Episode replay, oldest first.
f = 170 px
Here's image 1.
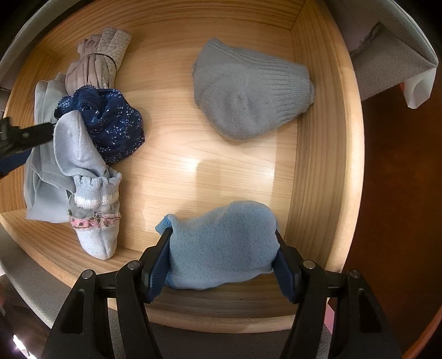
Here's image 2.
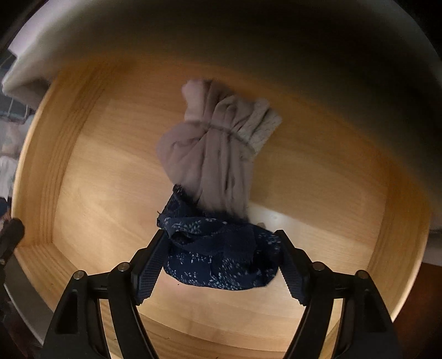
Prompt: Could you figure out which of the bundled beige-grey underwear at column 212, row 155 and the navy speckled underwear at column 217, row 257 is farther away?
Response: Of the bundled beige-grey underwear at column 212, row 155 and the navy speckled underwear at column 217, row 257, the one with the larger depth is the bundled beige-grey underwear.

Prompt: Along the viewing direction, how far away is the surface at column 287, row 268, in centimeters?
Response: The estimated depth of the surface at column 287, row 268 from the camera is 8.1 centimetres.

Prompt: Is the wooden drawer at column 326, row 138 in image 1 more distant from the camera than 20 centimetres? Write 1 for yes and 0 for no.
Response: 0

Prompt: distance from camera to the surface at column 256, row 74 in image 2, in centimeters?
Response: By my estimate, the surface at column 256, row 74 in image 2 is 15.6 centimetres from the camera.

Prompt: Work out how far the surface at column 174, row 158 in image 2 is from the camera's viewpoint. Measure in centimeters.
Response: The distance from the camera to the surface at column 174, row 158 in image 2 is 12.9 centimetres.

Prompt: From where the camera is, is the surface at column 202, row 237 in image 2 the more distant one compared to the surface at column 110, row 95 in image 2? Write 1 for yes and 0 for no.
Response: 0

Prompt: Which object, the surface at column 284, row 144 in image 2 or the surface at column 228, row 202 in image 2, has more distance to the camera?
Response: Comparing the surface at column 228, row 202 in image 2 and the surface at column 284, row 144 in image 2, the more distant object is the surface at column 284, row 144 in image 2.

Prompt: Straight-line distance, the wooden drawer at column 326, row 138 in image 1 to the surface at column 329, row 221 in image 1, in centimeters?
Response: From the wooden drawer at column 326, row 138 in image 1 to the surface at column 329, row 221 in image 1 it is 6.7 centimetres.

